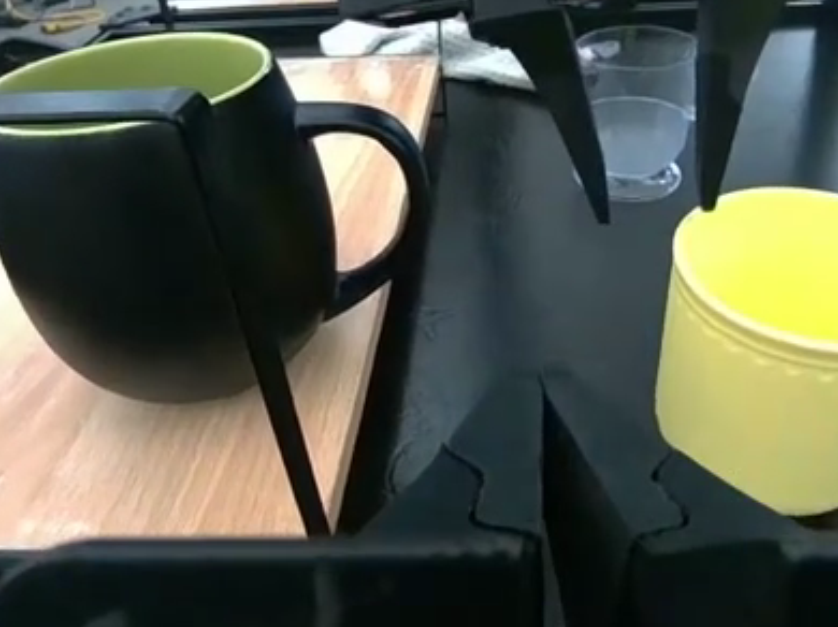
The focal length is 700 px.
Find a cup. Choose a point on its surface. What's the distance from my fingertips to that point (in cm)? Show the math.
Where the fingertips would meet: pixel (539, 400), depth: about 11.0 cm
Cup: pixel (637, 59), depth: about 42.4 cm
Ahead = object depth - fingertip depth = 42.4 - 11.0 = 31.4 cm
Right of the fingertips: about 8.9 cm
Down from the fingertips: about -15.3 cm
Straight-line distance = sqrt(ahead^2 + right^2 + down^2) = sqrt(31.4^2 + 8.9^2 + (-15.3)^2) = 36.0 cm
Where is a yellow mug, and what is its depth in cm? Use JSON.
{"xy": [819, 288], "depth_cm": 25.2}
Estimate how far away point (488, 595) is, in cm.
3.6
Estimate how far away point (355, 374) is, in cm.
27.6
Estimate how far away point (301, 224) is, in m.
0.23
